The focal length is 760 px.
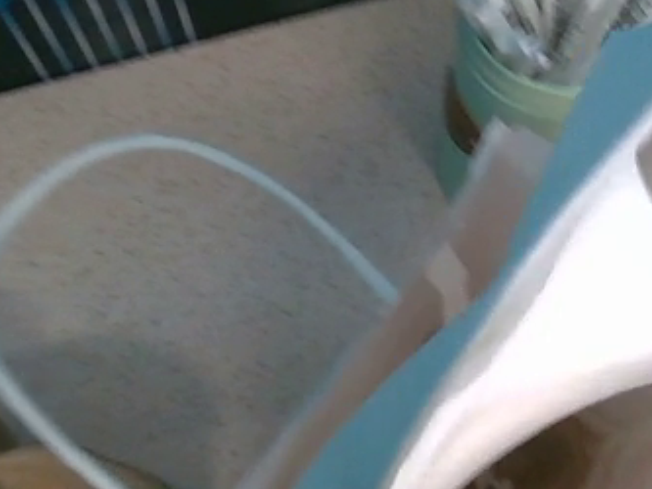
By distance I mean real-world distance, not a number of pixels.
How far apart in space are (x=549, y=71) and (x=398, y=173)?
0.174 m

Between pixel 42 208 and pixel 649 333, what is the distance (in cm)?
42.4

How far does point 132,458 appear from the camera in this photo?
45.0 cm

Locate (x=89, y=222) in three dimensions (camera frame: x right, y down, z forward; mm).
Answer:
(-159, -15, 515)

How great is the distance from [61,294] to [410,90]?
0.275 metres

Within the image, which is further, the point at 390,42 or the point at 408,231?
the point at 390,42

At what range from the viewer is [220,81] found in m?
0.556

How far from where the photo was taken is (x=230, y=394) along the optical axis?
1.516 ft

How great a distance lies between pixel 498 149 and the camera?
0.723 ft

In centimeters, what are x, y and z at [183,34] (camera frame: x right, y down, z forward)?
(-10.4, -15.2, 56.1)

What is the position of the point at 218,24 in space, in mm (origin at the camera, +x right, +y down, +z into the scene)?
(-78, -160, 563)

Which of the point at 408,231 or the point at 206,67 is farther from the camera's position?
the point at 206,67

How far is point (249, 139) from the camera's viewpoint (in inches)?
21.06

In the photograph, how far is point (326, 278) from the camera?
489mm

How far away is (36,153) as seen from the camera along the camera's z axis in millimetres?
540

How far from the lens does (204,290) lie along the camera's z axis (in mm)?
491

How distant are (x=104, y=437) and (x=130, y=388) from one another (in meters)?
0.033

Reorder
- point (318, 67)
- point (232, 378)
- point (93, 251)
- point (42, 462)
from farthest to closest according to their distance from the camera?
point (318, 67) → point (93, 251) → point (232, 378) → point (42, 462)

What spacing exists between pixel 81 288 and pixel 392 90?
25.2 centimetres

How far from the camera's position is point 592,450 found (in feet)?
1.300

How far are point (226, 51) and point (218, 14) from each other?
2.7cm

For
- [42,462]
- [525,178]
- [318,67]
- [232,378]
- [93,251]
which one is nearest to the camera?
[525,178]
